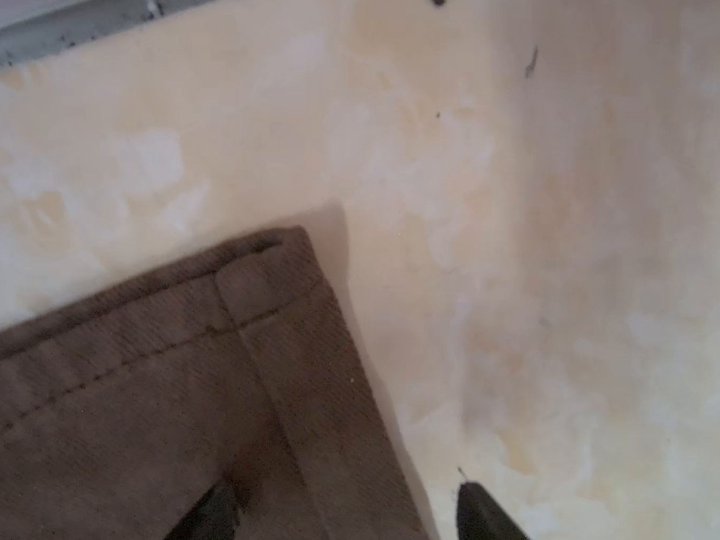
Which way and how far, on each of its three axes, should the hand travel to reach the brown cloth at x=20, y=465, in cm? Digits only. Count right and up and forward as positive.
[-8.1, +1.3, +0.0]
